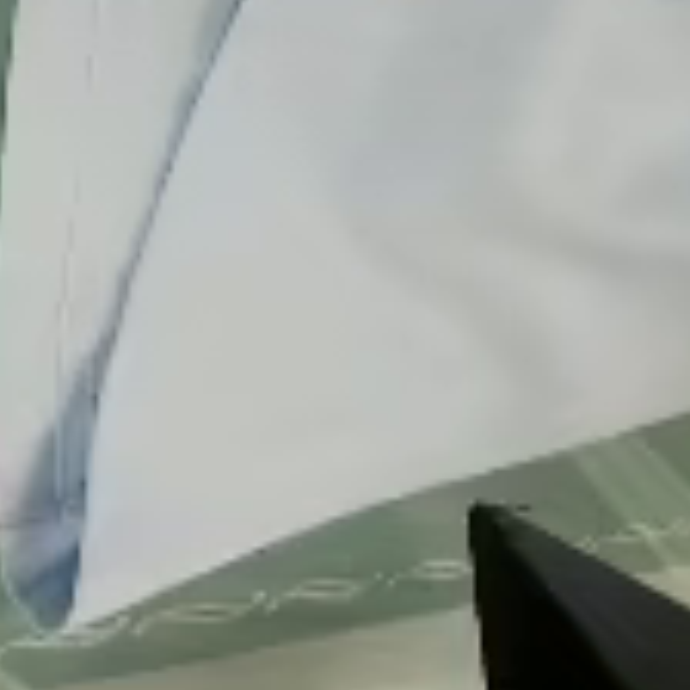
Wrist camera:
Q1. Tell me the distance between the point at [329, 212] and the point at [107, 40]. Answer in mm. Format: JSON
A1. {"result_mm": 61}

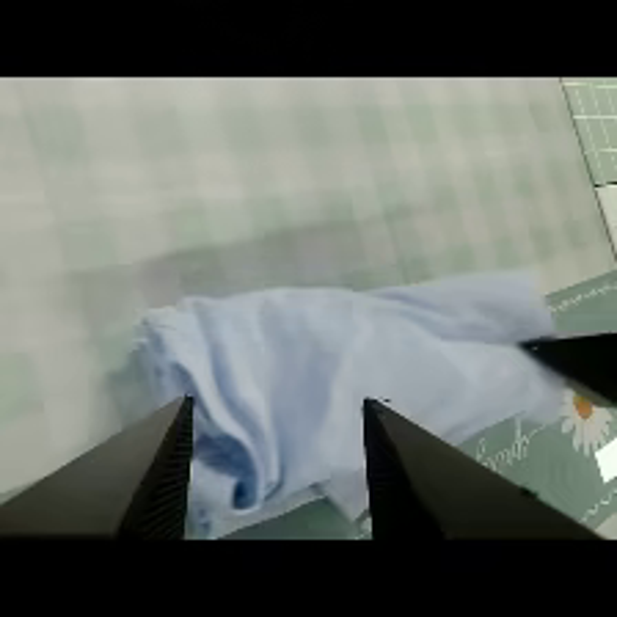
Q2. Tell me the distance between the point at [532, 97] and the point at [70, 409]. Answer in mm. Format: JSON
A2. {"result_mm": 674}

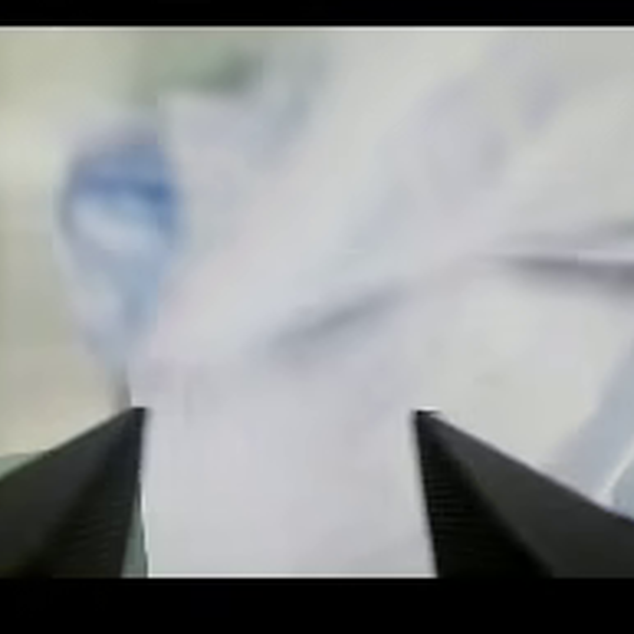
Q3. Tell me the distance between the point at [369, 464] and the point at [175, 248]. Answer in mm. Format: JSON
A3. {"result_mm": 141}

